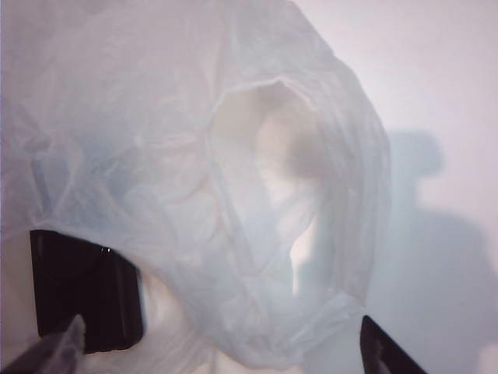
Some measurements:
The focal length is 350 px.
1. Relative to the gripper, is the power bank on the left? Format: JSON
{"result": true}
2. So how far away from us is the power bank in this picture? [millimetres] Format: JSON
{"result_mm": 221}
